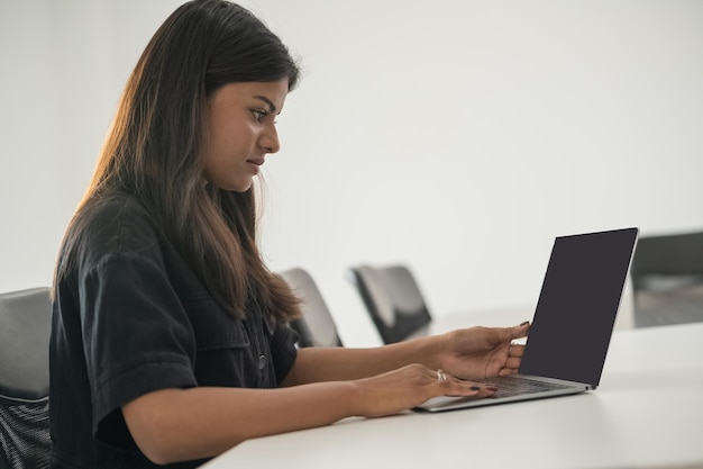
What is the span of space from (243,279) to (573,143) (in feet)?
14.0

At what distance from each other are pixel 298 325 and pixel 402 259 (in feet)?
10.9

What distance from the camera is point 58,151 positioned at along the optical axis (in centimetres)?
466

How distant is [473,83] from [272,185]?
4.33 feet

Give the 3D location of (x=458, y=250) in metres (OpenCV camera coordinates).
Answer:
(0.63, 0.09, 5.35)

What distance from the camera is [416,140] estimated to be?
541cm

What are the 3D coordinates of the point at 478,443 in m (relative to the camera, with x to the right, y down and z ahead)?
(0.13, 0.21, 0.92)

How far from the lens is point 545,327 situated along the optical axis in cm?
139

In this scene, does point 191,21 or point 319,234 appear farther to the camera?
point 319,234

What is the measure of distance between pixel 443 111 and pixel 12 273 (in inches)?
103

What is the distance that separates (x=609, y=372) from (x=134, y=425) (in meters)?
0.74

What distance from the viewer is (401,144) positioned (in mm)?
5422

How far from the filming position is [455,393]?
46.4 inches

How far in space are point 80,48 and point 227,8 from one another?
12.5ft

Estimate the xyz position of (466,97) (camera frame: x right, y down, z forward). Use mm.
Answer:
(677, -805, 5387)

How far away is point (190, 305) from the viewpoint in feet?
4.12

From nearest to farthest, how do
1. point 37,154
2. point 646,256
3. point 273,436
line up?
1. point 273,436
2. point 646,256
3. point 37,154

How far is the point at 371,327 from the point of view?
5379 millimetres

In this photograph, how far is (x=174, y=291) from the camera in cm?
120

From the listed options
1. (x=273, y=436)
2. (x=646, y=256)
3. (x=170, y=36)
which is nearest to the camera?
(x=273, y=436)

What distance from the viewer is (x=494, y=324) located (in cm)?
253

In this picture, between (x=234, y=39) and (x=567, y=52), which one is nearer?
(x=234, y=39)
